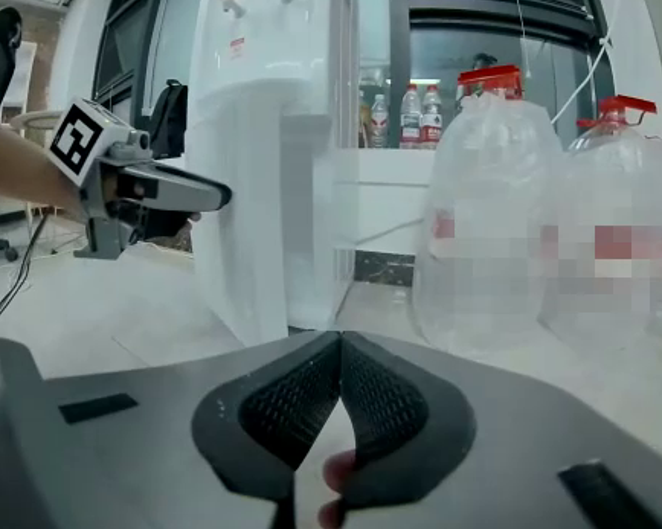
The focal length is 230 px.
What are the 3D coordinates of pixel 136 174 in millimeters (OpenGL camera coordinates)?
(-186, 77, -171)

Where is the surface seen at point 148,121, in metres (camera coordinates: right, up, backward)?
(-1.278, 0.918, -1.155)

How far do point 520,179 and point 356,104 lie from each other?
1.323 ft

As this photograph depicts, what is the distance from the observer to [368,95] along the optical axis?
2.340 ft

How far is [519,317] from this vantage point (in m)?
0.359

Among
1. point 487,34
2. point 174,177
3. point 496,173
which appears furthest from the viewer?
point 487,34

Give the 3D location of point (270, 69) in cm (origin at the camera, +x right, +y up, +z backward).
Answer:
(-11.1, 33.5, -30.9)

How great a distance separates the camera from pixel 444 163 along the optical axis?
365mm

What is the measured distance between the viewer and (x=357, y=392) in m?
0.091

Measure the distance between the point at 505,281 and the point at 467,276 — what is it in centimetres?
6.6

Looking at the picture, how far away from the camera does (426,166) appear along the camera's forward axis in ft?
1.720

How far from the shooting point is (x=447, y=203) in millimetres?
371

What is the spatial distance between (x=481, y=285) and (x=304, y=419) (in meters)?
0.386

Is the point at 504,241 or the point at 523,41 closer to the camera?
the point at 504,241

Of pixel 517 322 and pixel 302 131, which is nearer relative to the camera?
pixel 302 131

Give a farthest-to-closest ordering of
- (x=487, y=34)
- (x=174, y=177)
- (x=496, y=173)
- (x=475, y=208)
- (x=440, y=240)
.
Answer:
(x=487, y=34)
(x=440, y=240)
(x=475, y=208)
(x=496, y=173)
(x=174, y=177)

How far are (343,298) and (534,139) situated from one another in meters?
0.497

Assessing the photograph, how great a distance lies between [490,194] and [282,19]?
0.478 meters

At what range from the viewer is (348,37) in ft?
1.106

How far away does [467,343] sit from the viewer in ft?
1.299

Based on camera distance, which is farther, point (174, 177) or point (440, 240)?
point (440, 240)

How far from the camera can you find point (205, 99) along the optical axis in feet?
1.020

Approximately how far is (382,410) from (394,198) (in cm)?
56.6
